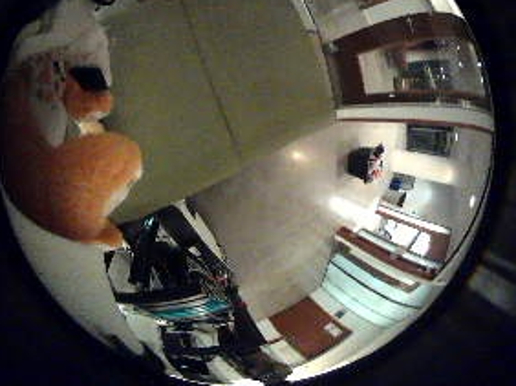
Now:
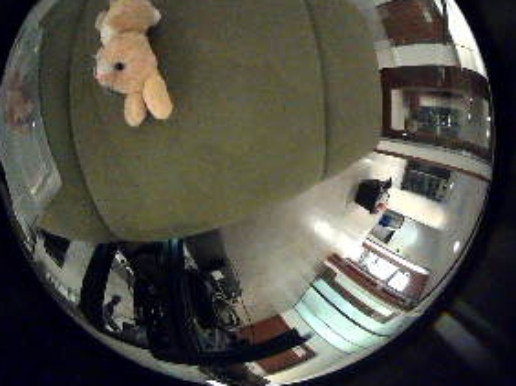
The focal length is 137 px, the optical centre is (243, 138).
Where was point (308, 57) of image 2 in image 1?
[194, 76]
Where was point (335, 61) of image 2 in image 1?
[228, 63]
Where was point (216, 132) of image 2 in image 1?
[141, 147]
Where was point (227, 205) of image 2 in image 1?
[162, 188]
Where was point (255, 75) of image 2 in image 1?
[153, 108]
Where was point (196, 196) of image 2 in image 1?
[143, 184]
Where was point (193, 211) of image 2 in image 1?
[144, 193]
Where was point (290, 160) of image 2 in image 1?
[196, 153]
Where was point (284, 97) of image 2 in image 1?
[177, 114]
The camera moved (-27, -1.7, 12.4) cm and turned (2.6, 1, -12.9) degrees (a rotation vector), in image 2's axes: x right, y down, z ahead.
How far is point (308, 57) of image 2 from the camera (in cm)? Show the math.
Match in image 1: (194, 76)
Lens distortion: too large to triangulate
Depth ≈ 27.7 cm
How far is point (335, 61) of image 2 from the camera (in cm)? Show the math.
Match in image 1: (228, 63)
Lens distortion: too large to triangulate
Depth ≈ 31.8 cm
